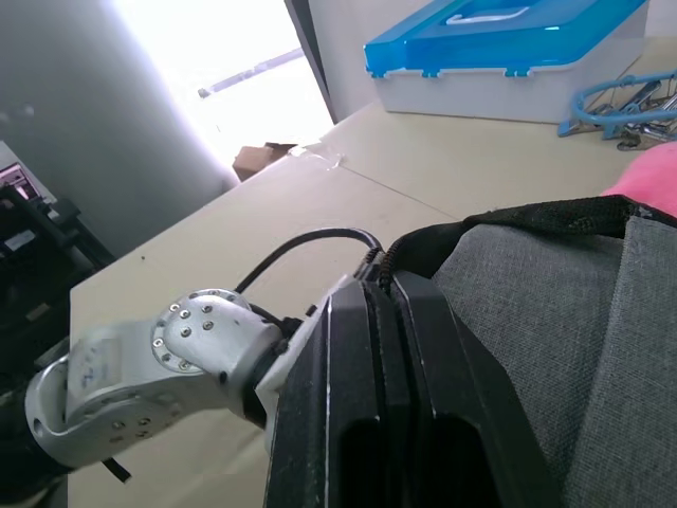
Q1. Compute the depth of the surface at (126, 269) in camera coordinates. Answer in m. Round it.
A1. The camera is 0.58 metres from the surface at (126, 269).

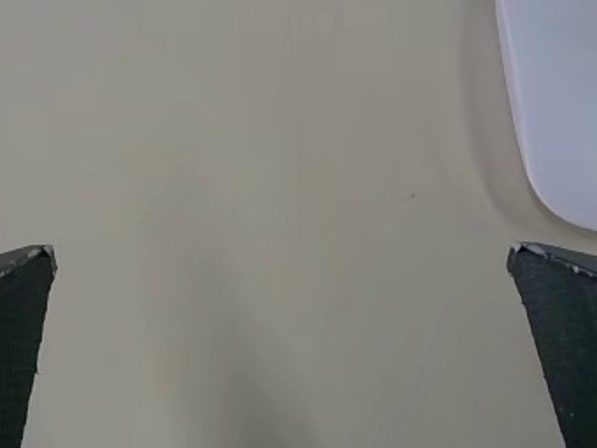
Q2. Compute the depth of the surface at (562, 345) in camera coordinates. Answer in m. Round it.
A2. The camera is 0.09 metres from the surface at (562, 345).

